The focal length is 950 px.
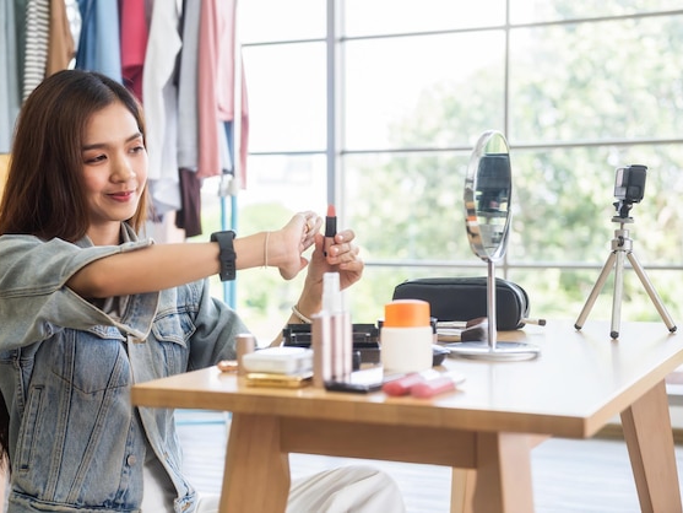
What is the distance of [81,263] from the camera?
117cm

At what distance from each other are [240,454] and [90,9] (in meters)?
2.60

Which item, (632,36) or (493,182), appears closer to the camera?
(493,182)

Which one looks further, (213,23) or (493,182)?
(213,23)

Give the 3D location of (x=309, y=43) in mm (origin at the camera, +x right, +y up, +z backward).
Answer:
(-137, 917, -4105)

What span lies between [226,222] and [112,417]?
252 centimetres

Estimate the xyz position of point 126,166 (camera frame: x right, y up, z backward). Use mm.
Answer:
(-314, 132, -1392)

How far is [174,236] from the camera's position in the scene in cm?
418

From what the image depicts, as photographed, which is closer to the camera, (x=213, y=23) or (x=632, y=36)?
(x=213, y=23)

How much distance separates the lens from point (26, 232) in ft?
4.49

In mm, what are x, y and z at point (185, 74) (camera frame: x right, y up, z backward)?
(-554, 647, -3384)

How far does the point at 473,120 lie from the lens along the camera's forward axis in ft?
24.1

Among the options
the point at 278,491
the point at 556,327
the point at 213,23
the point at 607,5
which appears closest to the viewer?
the point at 278,491

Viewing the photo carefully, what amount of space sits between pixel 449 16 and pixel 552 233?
280 centimetres

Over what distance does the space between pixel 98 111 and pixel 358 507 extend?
0.69 meters

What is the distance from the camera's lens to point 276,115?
4715 mm

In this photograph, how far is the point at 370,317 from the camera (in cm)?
729

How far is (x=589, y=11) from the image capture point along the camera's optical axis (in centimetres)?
613

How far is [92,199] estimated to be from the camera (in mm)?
1390

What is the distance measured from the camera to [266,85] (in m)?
4.59

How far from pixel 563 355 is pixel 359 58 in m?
3.69

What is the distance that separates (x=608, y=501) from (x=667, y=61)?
149 inches

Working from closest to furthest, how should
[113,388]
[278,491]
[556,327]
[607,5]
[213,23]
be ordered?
[278,491], [113,388], [556,327], [213,23], [607,5]
